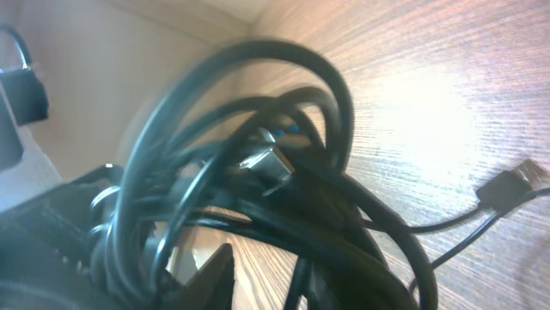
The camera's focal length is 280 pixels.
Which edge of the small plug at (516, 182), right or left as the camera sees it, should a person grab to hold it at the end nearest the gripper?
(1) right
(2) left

(2)

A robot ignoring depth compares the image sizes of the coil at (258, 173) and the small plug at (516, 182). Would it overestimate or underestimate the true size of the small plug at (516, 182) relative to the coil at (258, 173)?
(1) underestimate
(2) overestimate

(1)

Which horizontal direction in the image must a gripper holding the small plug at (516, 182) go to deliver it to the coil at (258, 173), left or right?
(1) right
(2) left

(2)

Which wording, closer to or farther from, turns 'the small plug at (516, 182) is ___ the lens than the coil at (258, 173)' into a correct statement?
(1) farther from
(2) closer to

(1)

